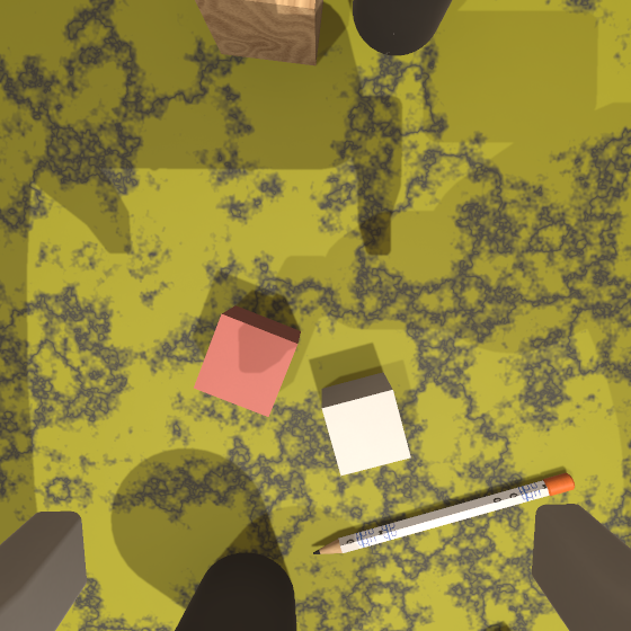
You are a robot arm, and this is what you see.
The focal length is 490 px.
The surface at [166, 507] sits 24.3 cm from the camera.
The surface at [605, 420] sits 23.6 cm from the camera.
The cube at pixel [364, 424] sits 20.5 cm from the camera.
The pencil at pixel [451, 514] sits 23.4 cm from the camera.
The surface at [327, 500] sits 24.2 cm from the camera.
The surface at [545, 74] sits 21.7 cm from the camera.
